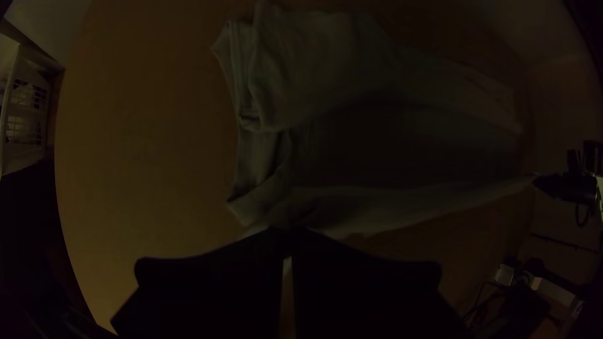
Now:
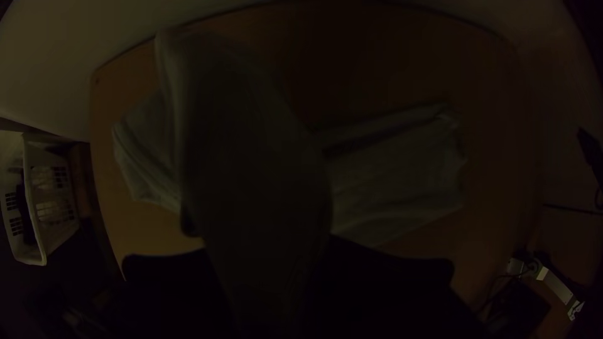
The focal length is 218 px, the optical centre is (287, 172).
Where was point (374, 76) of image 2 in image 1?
[375, 14]
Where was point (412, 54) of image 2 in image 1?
[417, 13]
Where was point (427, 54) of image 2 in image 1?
[431, 20]
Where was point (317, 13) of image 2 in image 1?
out of view
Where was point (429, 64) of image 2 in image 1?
[433, 27]
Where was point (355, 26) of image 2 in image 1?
out of view
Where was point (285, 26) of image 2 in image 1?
out of view
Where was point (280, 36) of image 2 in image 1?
out of view
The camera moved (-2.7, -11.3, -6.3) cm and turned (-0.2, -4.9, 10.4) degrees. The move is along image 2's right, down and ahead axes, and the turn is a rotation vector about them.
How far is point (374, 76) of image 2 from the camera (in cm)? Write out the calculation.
Same point in image 1: (375, 14)
Lens distortion: too large to triangulate
Depth ≈ 29.6 cm
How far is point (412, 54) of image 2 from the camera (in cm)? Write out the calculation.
Same point in image 1: (417, 13)
Lens distortion: too large to triangulate
Depth ≈ 30.2 cm
